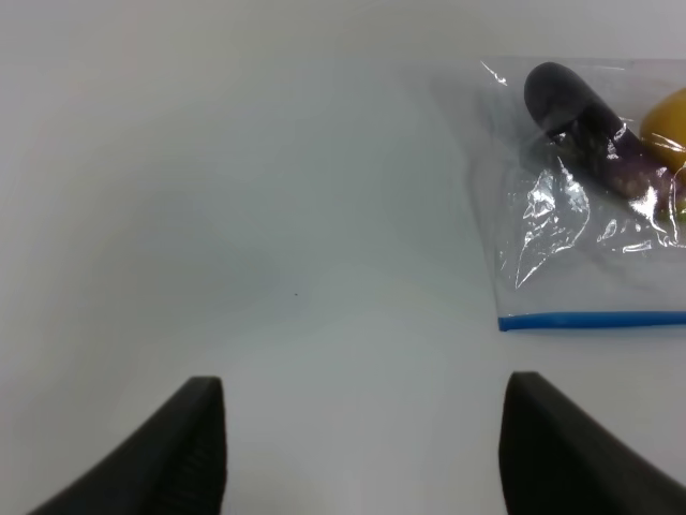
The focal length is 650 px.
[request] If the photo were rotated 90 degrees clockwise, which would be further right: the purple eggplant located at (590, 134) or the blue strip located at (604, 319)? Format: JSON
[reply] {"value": "the purple eggplant"}
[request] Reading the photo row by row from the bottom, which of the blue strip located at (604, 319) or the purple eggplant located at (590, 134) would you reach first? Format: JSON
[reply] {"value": "the blue strip"}
